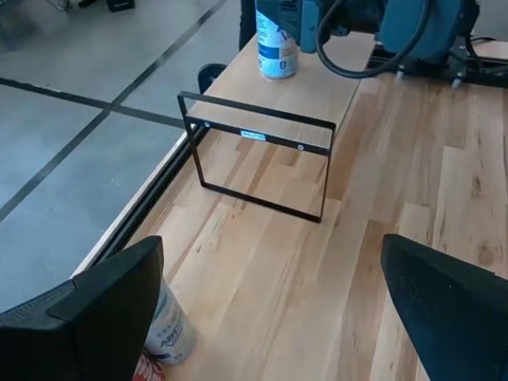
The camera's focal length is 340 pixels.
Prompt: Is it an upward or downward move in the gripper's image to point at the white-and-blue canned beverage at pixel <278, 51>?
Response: Up.

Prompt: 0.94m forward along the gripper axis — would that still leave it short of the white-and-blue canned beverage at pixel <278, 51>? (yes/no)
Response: No.

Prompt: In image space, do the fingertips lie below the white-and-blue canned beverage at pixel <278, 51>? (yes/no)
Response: Yes.

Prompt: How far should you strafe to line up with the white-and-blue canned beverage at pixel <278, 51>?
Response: Right 0.037m.

